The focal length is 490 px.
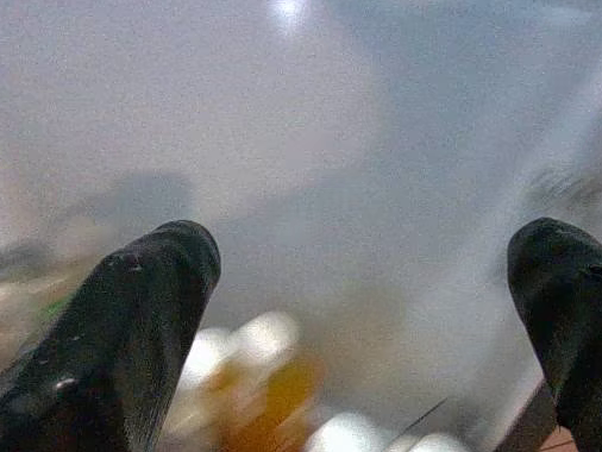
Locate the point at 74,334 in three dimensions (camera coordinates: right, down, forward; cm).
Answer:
(-2.8, 1.4, 6.3)

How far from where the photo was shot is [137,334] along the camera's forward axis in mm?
67

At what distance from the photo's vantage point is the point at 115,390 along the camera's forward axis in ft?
0.207

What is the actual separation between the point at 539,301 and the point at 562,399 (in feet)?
0.054

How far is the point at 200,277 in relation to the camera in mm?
94

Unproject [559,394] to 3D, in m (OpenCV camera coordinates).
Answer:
(0.043, 0.028, 0.079)

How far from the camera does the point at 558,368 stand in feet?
0.261

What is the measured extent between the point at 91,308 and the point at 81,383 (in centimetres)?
1.1

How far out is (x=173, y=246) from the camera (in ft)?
0.279

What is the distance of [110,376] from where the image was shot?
61 millimetres

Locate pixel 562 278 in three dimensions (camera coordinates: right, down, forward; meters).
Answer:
(0.043, 0.009, 0.078)

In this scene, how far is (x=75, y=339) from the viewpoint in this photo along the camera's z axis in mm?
62

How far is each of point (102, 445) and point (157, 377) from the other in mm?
13

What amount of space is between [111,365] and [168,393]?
0.93 inches

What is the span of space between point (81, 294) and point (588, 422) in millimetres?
76

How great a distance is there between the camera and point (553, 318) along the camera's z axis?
0.266 feet

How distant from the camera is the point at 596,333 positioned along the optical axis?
68 millimetres
